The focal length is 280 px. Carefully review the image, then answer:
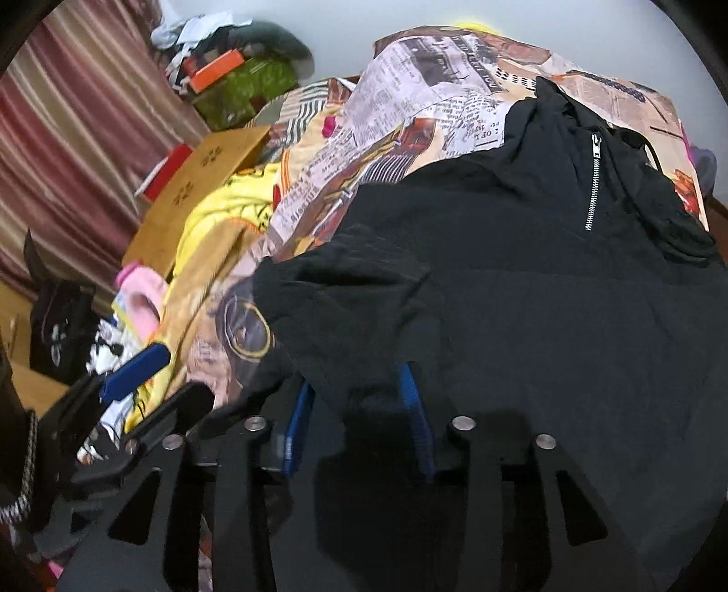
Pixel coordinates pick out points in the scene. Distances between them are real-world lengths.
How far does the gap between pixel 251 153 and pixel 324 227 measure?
0.401 metres

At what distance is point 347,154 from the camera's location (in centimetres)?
40.5

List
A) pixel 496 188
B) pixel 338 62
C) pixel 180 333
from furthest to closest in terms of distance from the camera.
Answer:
pixel 338 62 → pixel 180 333 → pixel 496 188

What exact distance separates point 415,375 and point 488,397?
81mm

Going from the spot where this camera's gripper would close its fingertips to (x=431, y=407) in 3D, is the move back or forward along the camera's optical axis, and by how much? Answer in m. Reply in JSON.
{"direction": "back", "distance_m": 0.047}

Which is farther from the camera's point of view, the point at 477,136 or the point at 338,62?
the point at 338,62

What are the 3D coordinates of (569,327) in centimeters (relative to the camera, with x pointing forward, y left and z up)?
(15.0, -14.6, -1.7)

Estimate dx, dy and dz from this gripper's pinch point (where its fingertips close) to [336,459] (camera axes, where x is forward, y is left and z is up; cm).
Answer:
(3.4, 1.3, -6.6)

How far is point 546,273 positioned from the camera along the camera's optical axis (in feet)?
0.567

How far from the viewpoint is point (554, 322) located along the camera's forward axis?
0.156 m

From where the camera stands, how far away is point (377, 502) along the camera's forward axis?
13.6 centimetres

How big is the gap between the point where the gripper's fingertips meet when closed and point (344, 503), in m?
0.091

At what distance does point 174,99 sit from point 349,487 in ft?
5.788

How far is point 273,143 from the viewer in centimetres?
65.5

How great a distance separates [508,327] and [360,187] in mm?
251

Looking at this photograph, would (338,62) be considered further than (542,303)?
Yes

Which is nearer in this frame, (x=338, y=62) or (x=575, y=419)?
(x=575, y=419)

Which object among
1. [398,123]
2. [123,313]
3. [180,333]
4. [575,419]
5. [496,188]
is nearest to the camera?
[575,419]

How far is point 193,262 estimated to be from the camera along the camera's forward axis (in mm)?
346

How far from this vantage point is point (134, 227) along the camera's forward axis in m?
1.053

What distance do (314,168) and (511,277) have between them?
1.154 ft

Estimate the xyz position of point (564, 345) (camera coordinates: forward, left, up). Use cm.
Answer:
(14.6, -13.8, -2.9)

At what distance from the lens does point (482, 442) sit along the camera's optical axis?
2.45 inches

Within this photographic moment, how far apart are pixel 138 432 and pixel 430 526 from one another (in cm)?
15.5

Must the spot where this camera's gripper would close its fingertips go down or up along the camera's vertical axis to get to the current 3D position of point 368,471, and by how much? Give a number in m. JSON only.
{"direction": "down", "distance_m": 0.068}

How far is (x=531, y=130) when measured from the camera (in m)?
0.201

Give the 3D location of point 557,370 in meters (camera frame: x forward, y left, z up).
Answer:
(0.141, -0.128, -0.043)
